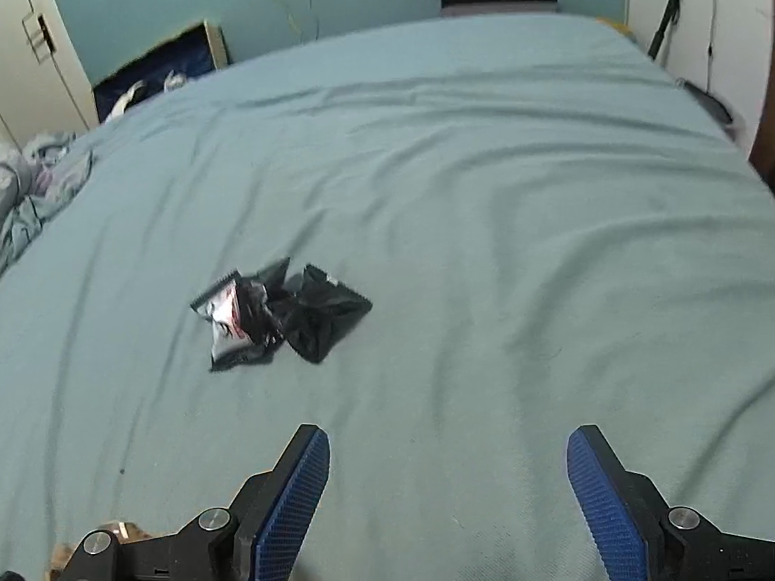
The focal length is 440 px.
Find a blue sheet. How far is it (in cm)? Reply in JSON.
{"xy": [564, 250], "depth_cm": 34.3}
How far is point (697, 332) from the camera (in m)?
0.286
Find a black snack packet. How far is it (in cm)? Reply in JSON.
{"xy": [312, 317], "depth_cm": 30.6}
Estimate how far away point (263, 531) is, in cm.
7.1
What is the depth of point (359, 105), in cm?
53.5
